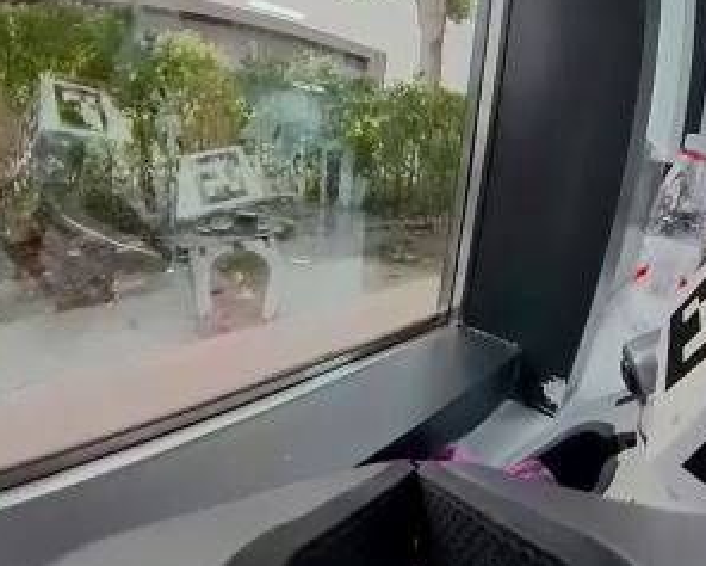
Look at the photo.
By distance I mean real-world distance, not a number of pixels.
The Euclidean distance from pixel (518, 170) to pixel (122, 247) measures 0.274 metres.
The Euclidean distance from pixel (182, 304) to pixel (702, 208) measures 0.621 metres.
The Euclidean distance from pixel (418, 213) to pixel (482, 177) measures 0.069 metres.
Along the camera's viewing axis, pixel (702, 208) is 0.364 metres out.
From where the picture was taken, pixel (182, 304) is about 0.191 metres away.
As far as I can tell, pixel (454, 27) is 0.250 metres from the camera.
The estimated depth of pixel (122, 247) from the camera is 0.164 metres.
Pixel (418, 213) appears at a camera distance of 0.286 metres.
